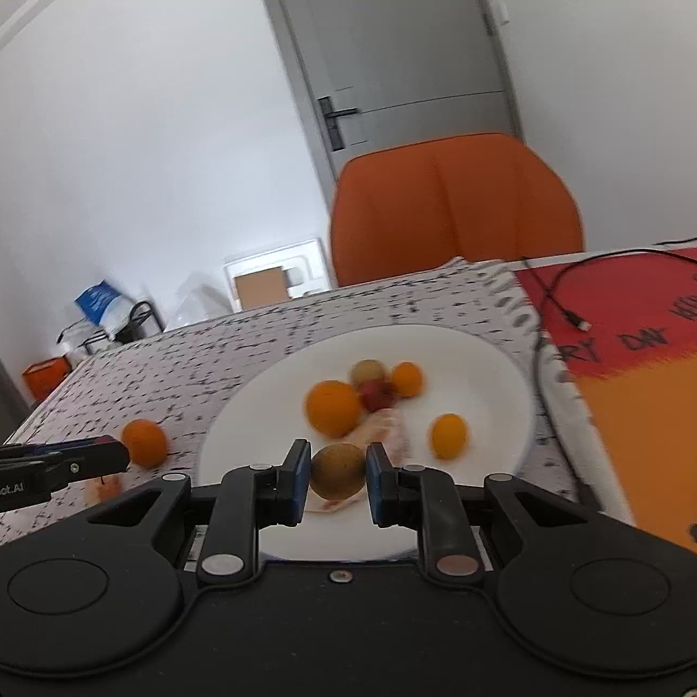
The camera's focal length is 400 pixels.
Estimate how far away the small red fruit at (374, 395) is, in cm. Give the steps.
True size: about 2.6 cm
Edge pixels: (360, 399), (395, 390)
Size in pixels = sqrt((395 - 360)^2 + (399 - 390)^2) = 36 px
Depth = focal length * true size / size in pixels = 400 * 2.6 / 36 = 28.9 cm
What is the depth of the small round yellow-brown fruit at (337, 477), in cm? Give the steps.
True size: about 1.9 cm
Edge pixels: (337, 443), (337, 500)
Size in pixels = 500 - 443 = 57 px
Depth = focal length * true size / size in pixels = 400 * 1.9 / 57 = 13.3 cm
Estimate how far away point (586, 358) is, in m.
0.282
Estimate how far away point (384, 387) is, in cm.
27.5
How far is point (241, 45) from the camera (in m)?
1.279
